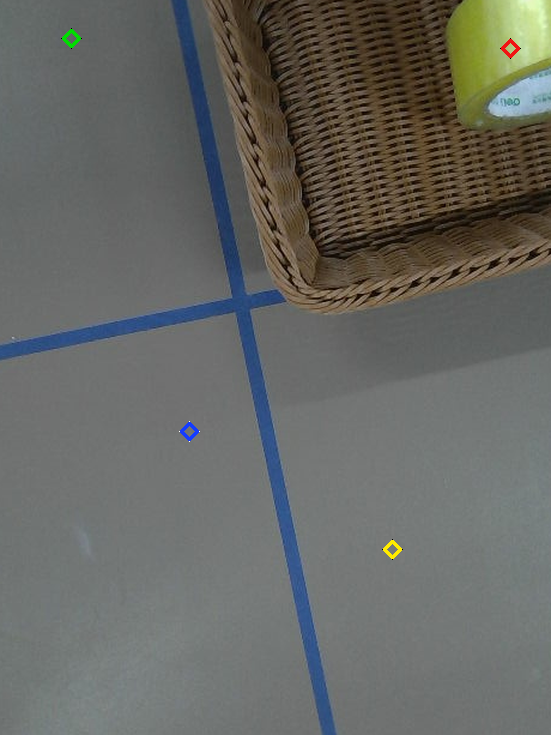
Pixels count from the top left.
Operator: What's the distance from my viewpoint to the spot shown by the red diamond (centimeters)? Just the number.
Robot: 27.1
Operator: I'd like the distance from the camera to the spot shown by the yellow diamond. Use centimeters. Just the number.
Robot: 39.7
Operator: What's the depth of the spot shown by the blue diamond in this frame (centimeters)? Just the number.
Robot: 39.1
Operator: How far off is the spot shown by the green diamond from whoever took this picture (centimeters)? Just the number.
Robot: 37.4
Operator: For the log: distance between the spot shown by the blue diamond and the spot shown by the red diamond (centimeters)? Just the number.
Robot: 29.1
